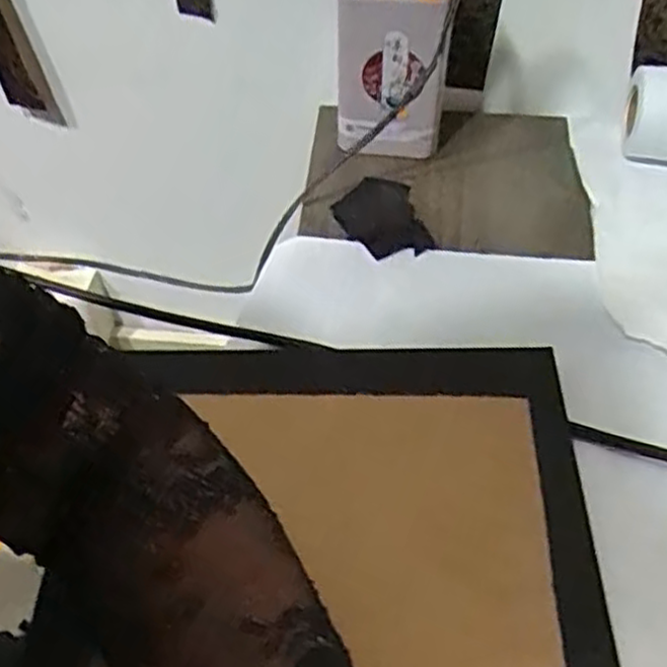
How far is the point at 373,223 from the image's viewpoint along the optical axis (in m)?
0.50

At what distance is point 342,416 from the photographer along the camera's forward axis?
0.39 metres

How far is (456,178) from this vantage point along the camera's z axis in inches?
20.58

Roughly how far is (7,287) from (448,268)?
10.88 inches

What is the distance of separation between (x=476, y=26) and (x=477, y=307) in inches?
8.94

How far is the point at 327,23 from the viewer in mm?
505

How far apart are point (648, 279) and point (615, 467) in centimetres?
14.2

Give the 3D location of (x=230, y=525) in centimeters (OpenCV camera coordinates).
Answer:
(-3.7, 6.9, 27.2)

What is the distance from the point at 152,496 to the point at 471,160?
348 millimetres

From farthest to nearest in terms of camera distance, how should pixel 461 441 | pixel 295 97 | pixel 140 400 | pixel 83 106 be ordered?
pixel 83 106 > pixel 295 97 > pixel 461 441 > pixel 140 400

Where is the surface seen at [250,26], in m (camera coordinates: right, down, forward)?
(-0.061, -0.228, 0.569)

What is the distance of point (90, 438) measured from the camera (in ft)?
0.88

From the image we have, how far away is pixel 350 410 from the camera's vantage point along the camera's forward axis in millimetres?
390

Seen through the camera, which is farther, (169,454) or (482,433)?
(482,433)

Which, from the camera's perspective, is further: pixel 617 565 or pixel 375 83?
pixel 375 83

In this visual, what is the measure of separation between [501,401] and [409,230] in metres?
0.15

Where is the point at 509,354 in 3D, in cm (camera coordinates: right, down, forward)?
(9.6, 1.1, 41.5)

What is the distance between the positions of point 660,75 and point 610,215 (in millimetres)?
99

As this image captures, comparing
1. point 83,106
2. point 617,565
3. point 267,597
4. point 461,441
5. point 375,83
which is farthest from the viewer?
point 83,106

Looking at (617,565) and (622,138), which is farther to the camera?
(622,138)

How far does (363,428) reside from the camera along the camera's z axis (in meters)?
0.39

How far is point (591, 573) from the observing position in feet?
1.11

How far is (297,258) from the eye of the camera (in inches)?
20.05
